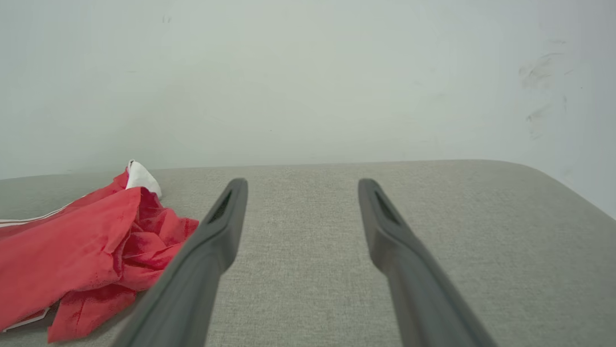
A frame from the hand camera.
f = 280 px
viewer distance to the surface at (579, 87)	54.2 cm
the surface at (65, 107) camera depth	61.2 cm
camera-to-surface at (219, 250) distance	8.1 cm
depth reading for the surface at (369, 44)	52.8 cm
the surface at (392, 39) depth from viewpoint	52.2 cm
